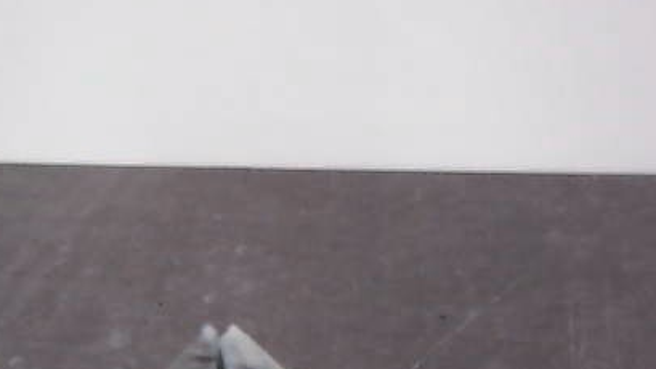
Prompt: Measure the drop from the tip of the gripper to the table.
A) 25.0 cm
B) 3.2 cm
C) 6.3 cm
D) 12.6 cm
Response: A

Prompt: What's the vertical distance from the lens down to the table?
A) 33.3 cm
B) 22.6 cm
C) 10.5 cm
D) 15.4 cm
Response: A

